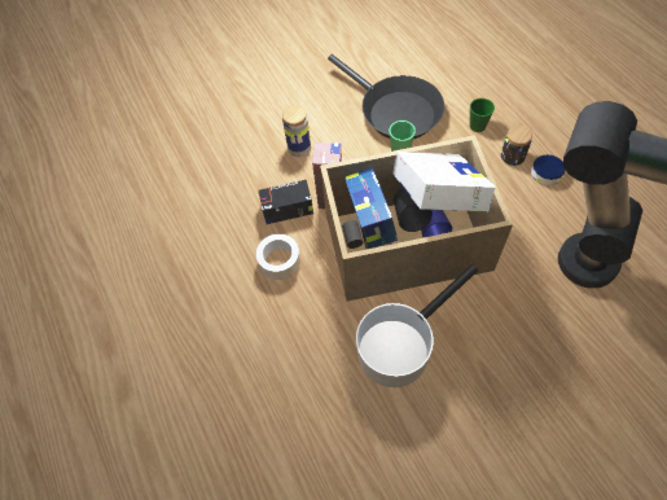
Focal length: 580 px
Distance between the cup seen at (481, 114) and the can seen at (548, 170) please 0.26 metres.
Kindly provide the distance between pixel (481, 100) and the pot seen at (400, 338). 0.73 metres.
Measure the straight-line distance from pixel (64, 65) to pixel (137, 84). 0.29 metres.
